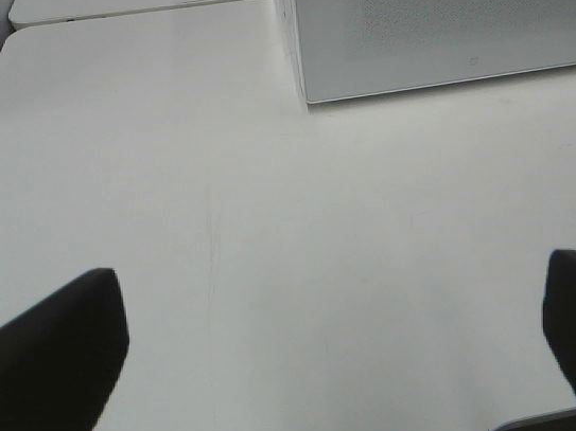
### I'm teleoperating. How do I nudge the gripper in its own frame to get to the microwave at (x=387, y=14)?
Right 4.9 cm / up 3.6 cm / forward 37.5 cm

